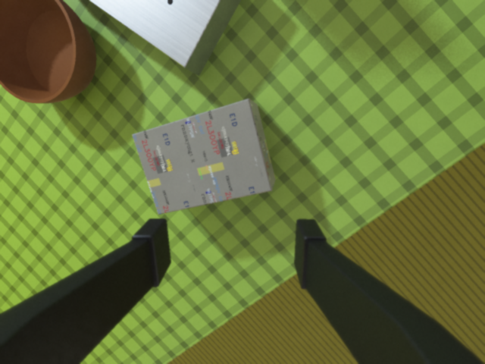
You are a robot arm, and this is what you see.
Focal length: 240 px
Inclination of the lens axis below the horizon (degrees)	74 degrees
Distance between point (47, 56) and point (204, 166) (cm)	19 centimetres
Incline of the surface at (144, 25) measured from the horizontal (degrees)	0 degrees
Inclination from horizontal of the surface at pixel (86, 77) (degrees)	70 degrees
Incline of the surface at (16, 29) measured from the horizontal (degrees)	69 degrees
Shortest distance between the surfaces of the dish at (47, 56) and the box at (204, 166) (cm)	7 centimetres
